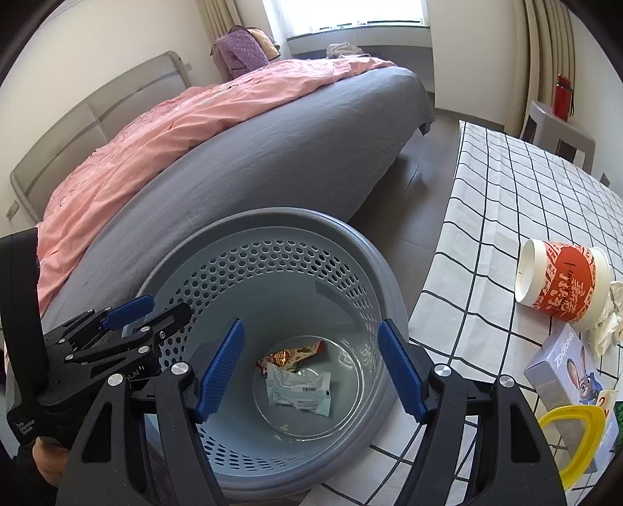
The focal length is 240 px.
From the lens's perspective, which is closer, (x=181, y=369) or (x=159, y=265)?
(x=181, y=369)

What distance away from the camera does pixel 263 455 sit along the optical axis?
0.586 feet

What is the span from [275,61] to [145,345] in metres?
2.040

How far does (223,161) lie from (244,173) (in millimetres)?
47

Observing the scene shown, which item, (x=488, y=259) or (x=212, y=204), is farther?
(x=212, y=204)

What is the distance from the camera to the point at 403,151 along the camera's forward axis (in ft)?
3.801

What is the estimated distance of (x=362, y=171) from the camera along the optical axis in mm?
562

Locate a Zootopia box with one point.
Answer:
[564, 369]

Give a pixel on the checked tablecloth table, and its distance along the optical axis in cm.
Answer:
(506,187), 22.3 cm

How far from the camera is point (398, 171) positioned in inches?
41.91

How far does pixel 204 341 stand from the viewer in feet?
0.942

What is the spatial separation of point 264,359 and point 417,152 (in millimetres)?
1276

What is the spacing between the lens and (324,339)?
0.394 m

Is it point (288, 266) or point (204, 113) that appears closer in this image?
point (288, 266)

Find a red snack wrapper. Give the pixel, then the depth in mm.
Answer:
[290, 356], 382 mm

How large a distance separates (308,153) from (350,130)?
149mm

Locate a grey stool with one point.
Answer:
(561, 132)

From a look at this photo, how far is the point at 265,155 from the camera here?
13.93 inches

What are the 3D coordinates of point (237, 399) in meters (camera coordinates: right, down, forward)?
(-0.122, 0.228, 0.332)

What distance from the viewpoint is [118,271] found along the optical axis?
24.0cm

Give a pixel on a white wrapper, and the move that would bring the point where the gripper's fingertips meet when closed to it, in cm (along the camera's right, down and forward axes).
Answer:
(300, 391), offset (-1.9, 16.4, 19.8)

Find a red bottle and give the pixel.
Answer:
[564,95]

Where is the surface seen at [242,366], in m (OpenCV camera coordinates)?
(-0.119, 0.181, 0.370)
